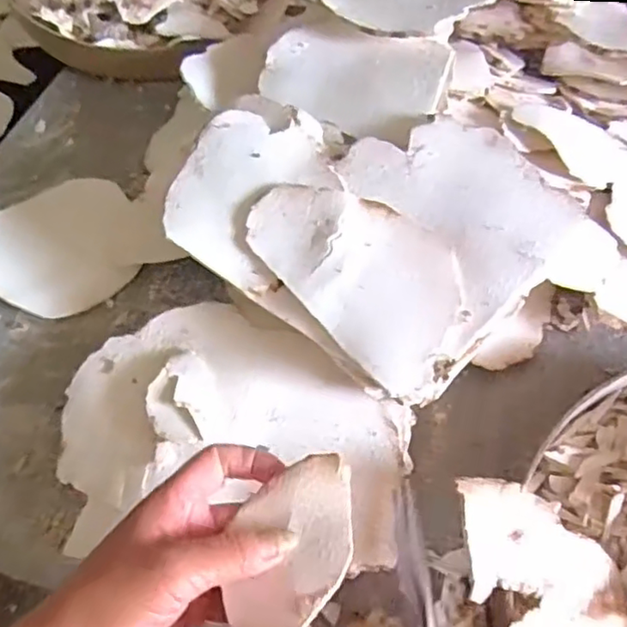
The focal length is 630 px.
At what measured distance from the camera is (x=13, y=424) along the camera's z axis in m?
0.426

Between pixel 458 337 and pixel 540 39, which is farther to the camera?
pixel 540 39

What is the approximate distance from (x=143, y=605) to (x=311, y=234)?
229 mm

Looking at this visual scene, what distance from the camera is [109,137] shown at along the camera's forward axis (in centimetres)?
57.3

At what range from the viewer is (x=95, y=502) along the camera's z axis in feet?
1.234

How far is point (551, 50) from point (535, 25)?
0.028 meters

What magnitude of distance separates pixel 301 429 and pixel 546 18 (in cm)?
45.2

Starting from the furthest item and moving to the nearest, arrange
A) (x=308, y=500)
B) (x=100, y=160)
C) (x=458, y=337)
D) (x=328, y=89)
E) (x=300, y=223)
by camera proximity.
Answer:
(x=100, y=160)
(x=328, y=89)
(x=300, y=223)
(x=458, y=337)
(x=308, y=500)

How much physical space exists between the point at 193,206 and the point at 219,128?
0.062 meters

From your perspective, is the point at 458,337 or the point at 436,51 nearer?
the point at 458,337

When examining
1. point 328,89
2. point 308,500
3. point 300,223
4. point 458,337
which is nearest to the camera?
point 308,500

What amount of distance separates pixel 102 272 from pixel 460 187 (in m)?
0.274

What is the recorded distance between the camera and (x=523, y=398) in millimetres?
433

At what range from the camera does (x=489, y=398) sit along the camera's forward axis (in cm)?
43.0

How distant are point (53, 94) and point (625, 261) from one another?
0.531 m

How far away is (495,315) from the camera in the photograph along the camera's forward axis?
1.207ft

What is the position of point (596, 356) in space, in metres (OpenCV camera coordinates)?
(0.201, 0.030, 0.447)

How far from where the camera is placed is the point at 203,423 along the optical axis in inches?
14.90

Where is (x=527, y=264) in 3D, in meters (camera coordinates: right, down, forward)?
(0.128, -0.029, 0.376)

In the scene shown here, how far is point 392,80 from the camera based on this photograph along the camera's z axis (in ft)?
1.567

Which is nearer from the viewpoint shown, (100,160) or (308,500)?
(308,500)

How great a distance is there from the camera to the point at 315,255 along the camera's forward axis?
39.2 cm

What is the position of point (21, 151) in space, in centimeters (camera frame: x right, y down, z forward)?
(-25.9, -14.4, 56.0)
